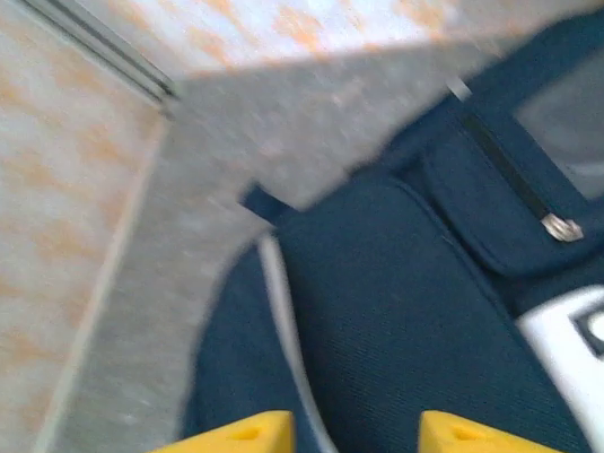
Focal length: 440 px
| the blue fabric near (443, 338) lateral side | Right |
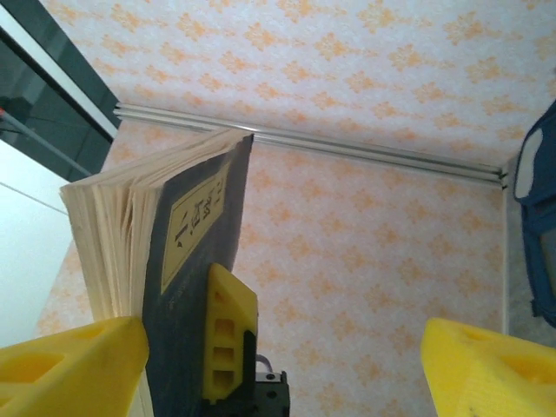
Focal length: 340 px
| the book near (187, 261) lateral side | Left |
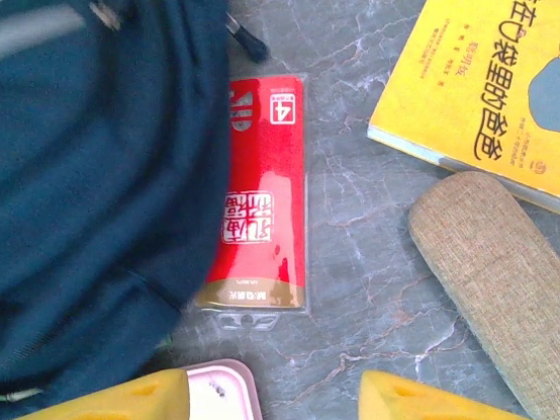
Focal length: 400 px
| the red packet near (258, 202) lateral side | Left |
